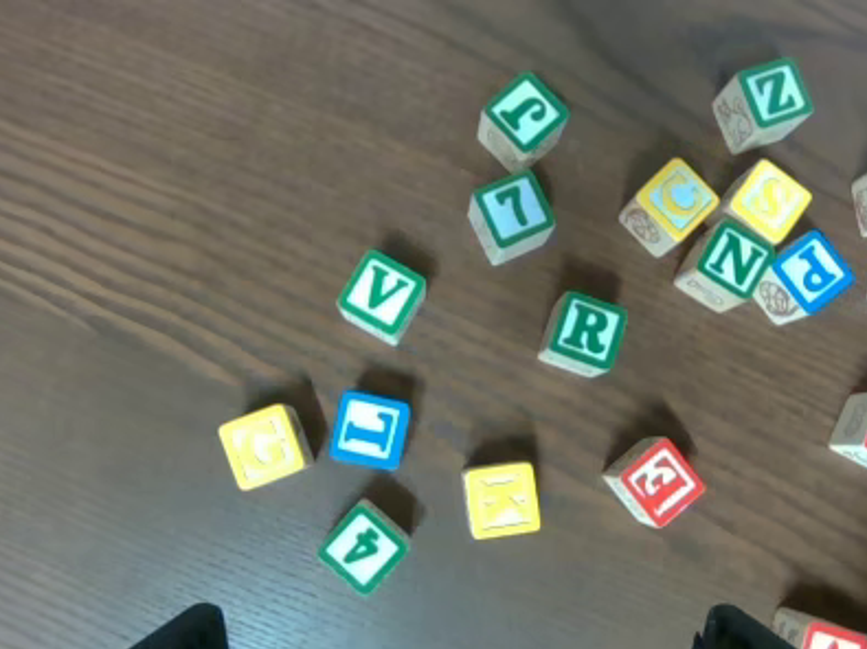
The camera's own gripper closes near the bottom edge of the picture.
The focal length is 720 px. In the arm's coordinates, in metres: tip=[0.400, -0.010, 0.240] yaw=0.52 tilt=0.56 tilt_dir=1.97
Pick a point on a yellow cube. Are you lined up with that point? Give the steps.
Yellow cube: pixel (503, 503)
Spot straight below the gripper: (415, 515)
Error right in the picture ≈ 0.038 m
Error up in the picture ≈ 0.007 m
Picture right, in the arm's axes = (cos(yaw), sin(yaw)) = (cos(0.52), sin(0.52)) = (0.868, 0.497)
Picture up, in the arm's axes = (-sin(yaw), cos(yaw)) = (-0.497, 0.868)
Move = error right × picture right + error up × picture up = 0.038 × (0.868, 0.497) + 0.007 × (-0.497, 0.868) = (0.030, 0.025) m
New position = tip + move = (0.400, -0.010) + (0.030, 0.025) = (0.430, 0.015) m
Distance to move = √(0.030² + 0.025²) = 0.039 m
Lined up (within 0.02 m)? 0.039 ≥ 0.02, so no
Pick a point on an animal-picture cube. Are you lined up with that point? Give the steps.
Animal-picture cube: pixel (527, 112)
Spot straight below the gripper: (415, 515)
Error right in the picture ≈ 0.048 m
Error up in the picture ≈ 0.186 m
Picture right, in the arm's axes = (cos(yaw), sin(yaw)) = (cos(0.52), sin(0.52)) = (0.868, 0.497)
Picture up, in the arm's axes = (-sin(yaw), cos(yaw)) = (-0.497, 0.868)
Move = error right × picture right + error up × picture up = 0.048 × (0.868, 0.497) + 0.186 × (-0.497, 0.868) = (-0.051, 0.185) m
New position = tip + move = (0.400, -0.010) + (-0.051, 0.185) = (0.349, 0.175) m
Distance to move = √((-0.051)² + 0.185²) = 0.192 m
Lined up (within 0.02 m)? 0.192 ≥ 0.02, so no
